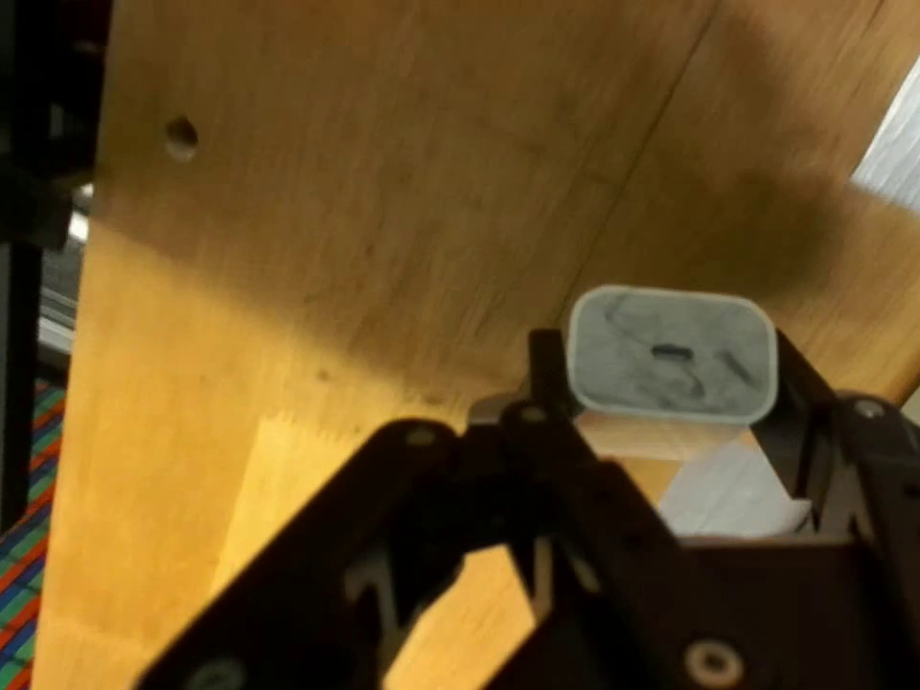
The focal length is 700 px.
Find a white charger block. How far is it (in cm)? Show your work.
Location: (673, 351)
Endpoints: (567, 367), (777, 383)
Span in the image = √((777 - 567)² + (383 - 367)²) = 211 px
Real span ≈ 4.3 cm
Depth = focal length × real span / span in the image = 700 × 4.3 / 211 = 14.3 cm
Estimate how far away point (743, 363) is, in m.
0.145
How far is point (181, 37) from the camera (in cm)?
18.6
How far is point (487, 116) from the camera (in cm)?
18.7
